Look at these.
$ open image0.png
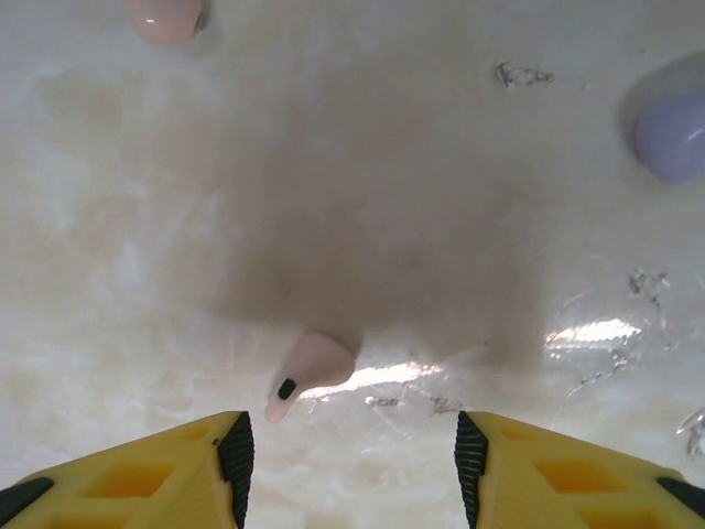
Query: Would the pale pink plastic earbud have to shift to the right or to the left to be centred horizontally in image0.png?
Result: right
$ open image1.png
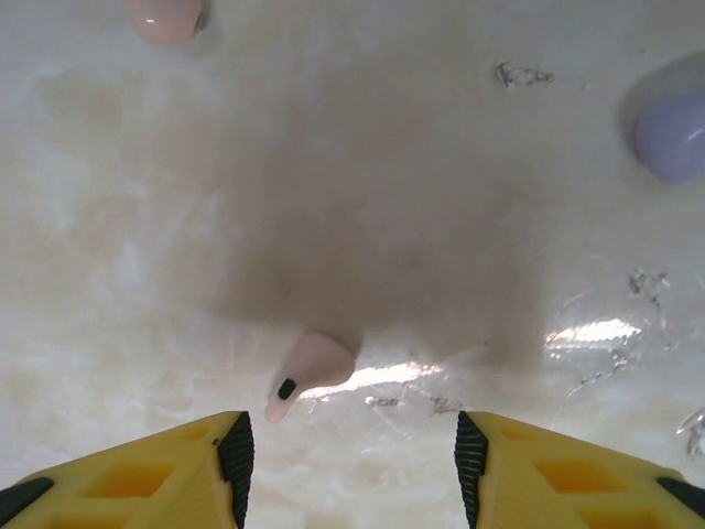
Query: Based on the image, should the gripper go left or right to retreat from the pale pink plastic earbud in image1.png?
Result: right
